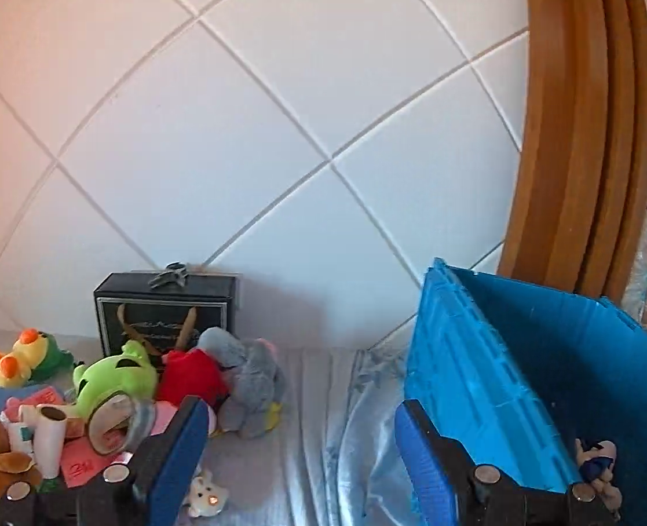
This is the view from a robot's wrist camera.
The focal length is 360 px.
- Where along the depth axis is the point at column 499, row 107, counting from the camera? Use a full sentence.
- From the look of it, the point at column 499, row 107 is 683 mm from the camera.
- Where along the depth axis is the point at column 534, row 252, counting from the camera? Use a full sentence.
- From the look of it, the point at column 534, row 252 is 687 mm from the camera.
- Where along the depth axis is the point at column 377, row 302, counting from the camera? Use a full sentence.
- From the look of it, the point at column 377, row 302 is 771 mm from the camera.
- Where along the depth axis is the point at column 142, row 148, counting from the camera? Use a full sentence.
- From the look of it, the point at column 142, row 148 is 590 mm from the camera.
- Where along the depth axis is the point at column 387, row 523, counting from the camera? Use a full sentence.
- From the look of it, the point at column 387, row 523 is 359 mm from the camera.
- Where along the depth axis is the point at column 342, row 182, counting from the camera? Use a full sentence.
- From the look of it, the point at column 342, row 182 is 681 mm from the camera.
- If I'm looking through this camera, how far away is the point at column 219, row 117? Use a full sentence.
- The point at column 219, row 117 appears at a camera distance of 605 mm.
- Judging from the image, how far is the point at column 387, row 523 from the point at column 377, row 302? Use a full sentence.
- Measured in 3D, the distance from the point at column 387, row 523 to the point at column 377, row 302 is 478 mm.
